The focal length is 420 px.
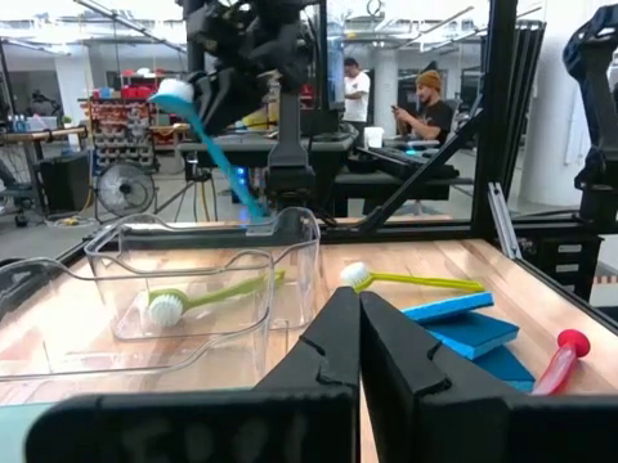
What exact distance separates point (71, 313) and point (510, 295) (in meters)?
0.56

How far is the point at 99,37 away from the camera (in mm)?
4286

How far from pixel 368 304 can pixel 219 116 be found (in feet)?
1.47

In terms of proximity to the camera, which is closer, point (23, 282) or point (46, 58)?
point (23, 282)

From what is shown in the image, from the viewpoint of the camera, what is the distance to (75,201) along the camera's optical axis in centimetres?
402.0

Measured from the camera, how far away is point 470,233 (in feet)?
2.56

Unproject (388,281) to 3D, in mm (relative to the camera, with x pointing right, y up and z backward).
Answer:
(117, -73, -609)

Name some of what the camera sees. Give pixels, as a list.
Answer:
- blue brush (198,122)
- yellow-green brush (198,299)

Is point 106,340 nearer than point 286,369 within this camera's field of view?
No

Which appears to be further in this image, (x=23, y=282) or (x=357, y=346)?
(x=23, y=282)

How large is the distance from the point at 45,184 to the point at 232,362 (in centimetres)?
427.2

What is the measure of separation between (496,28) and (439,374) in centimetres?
74.8

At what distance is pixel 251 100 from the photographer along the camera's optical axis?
517mm

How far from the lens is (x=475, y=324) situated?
0.42 meters

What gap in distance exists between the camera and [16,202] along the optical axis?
4.01 metres

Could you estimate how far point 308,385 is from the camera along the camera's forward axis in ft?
0.20

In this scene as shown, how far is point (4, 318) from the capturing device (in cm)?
52.1

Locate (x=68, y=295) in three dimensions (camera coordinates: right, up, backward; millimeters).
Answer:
(-328, -87, -578)
